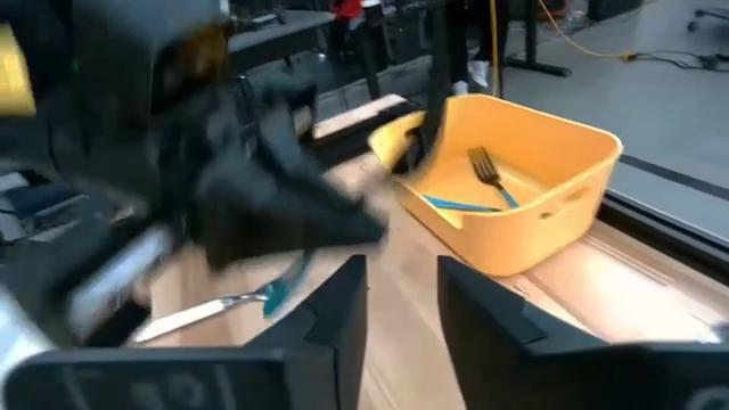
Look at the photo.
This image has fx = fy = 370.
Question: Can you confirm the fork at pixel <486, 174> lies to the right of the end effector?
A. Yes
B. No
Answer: A

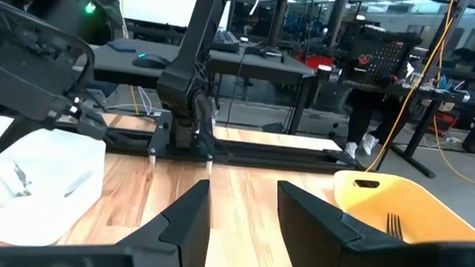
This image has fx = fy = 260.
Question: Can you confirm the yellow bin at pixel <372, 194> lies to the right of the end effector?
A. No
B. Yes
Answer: B

